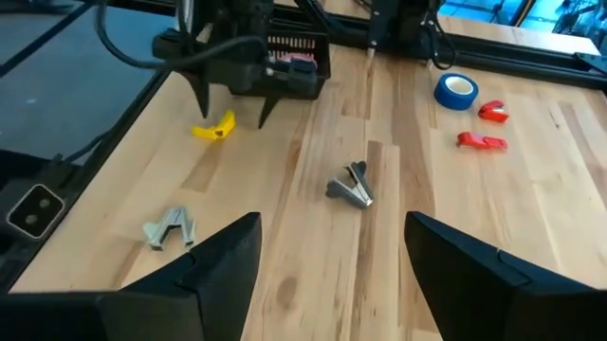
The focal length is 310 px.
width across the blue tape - 2.3 in
